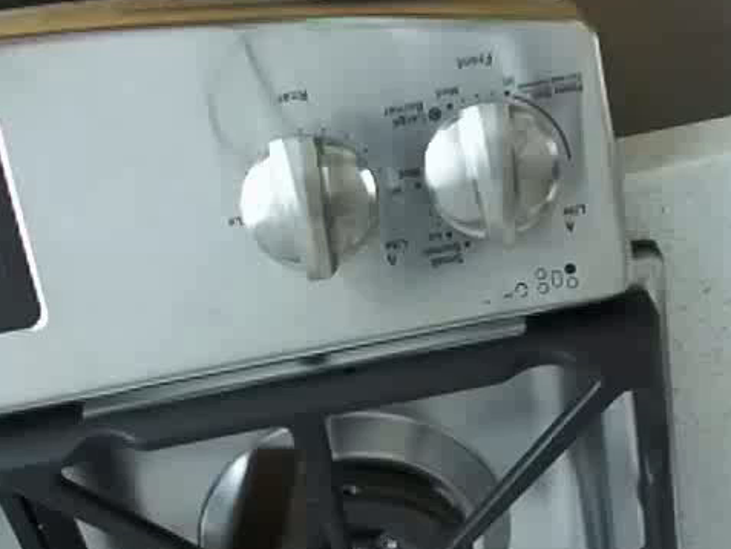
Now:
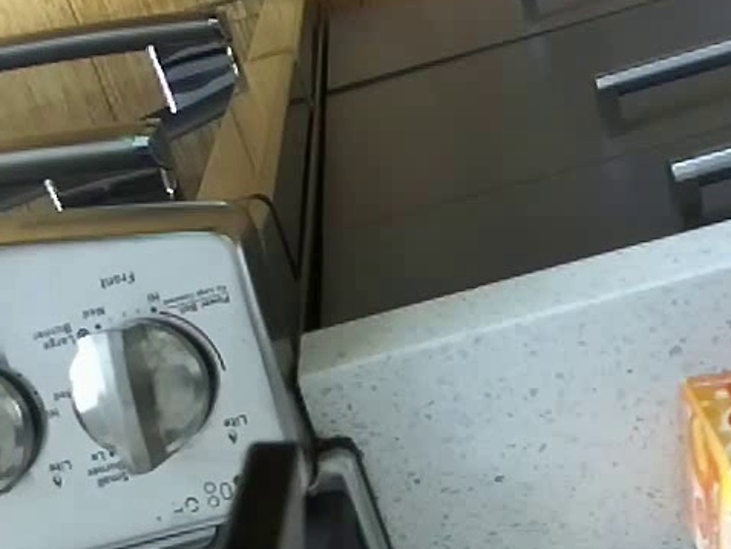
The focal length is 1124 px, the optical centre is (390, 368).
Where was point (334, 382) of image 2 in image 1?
[655, 184]
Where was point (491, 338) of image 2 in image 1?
out of view
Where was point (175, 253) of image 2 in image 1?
[534, 38]
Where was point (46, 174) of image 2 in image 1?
out of view
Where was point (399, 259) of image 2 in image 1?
[645, 89]
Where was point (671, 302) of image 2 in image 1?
out of view
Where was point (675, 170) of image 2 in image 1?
out of view
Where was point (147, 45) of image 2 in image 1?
out of view
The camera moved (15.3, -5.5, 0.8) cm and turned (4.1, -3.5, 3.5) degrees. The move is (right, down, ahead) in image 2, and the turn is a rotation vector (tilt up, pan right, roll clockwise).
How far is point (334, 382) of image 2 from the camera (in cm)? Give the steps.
Match in image 1: (655, 184)
Lens distortion: small
Corrected for the turn = (655, 184) rotated by (-4.1, 3.5, -3.5) degrees = (716, 245)
Disparity in x = 716 - 334 = 382 px
Pixels from centre = 716 - 390 = 326 px
Depth = (focal length × move right - pixels from centre × move ahead) / disparity = (1124 × 15.3 - 326 × 0.8) / 382 = (17197.2 - 260.8) / 382 = 16936.4 / 382 = 44.3 cm
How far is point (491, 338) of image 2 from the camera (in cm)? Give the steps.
Match in image 1: out of view, so can't triangulate
Depth ≈ 44.3 cm
